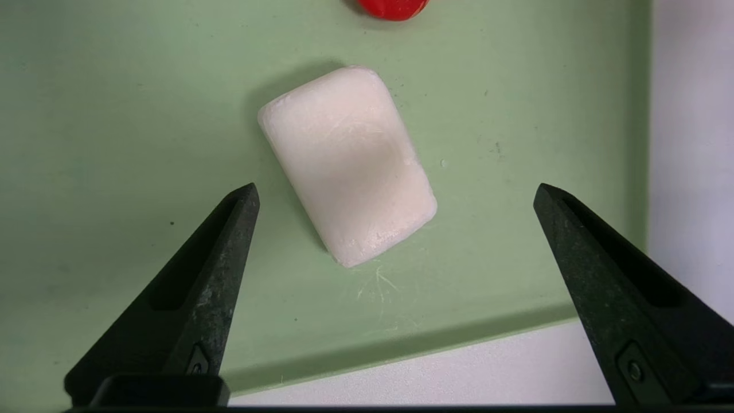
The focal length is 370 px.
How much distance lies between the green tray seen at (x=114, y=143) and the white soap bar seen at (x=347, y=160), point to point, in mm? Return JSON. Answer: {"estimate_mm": 108}
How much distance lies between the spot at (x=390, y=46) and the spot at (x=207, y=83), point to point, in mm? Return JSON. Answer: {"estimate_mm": 100}
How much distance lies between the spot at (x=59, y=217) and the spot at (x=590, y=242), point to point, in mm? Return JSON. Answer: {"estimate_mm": 208}
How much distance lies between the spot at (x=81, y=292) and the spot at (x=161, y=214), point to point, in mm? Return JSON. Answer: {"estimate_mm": 50}
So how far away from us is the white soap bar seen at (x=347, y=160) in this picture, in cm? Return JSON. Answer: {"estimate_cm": 18}
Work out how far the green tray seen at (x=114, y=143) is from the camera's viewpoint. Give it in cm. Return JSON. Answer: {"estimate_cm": 17}
